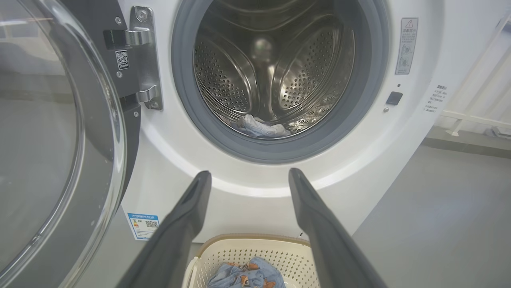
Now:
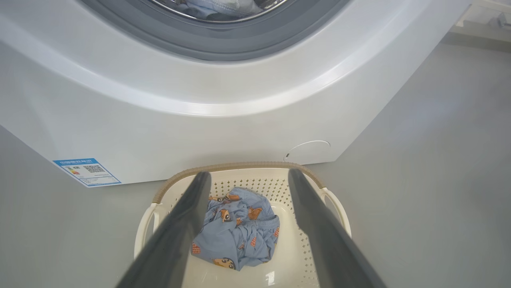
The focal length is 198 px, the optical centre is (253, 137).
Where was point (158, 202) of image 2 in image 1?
[199, 256]
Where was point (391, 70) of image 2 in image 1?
[379, 176]
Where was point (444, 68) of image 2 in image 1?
[451, 169]
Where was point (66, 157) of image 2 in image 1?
[138, 212]
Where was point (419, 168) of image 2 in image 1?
[430, 265]
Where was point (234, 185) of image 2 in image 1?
[255, 254]
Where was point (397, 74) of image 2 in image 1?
[385, 179]
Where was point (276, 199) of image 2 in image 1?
[289, 275]
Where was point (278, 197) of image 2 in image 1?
[291, 273]
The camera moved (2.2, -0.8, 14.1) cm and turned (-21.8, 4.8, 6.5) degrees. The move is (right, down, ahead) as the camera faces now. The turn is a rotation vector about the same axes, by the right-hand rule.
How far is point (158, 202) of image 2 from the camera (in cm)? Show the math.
Match in image 1: (199, 256)
Lens distortion: small
Corrected for the turn = (199, 256) rotated by (21.8, -4.8, -6.5) degrees = (198, 176)
Parallax in x = 198 − 158 = 40 px
Pixels from centre = 198 − 253 = -55 px
Depth = (focal length × move right − pixels from centre × move ahead) ÷ parallax = (198 × 2.2 − (-55) × 14.1) ÷ 40 = (435.6 − (-775.5)) ÷ 40 = 1211.1 ÷ 40 = 30.3 cm
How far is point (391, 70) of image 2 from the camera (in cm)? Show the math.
Match in image 1: (379, 176)
Lens distortion: small
Corrected for the turn = (379, 176) rotated by (21.8, -4.8, -6.5) degrees = (357, 87)
Parallax in x = 357 − 391 = -34 px
Pixels from centre = 357 − 253 = 104 px
Depth = (focal length × move right − pixels from centre × move ahead) ÷ parallax = (198 × 2.2 − 104 × 14.1) ÷ (-34) = (435.6 − 1466.4) ÷ (-34) = -1030.8 ÷ (-34) = 30.3 cm
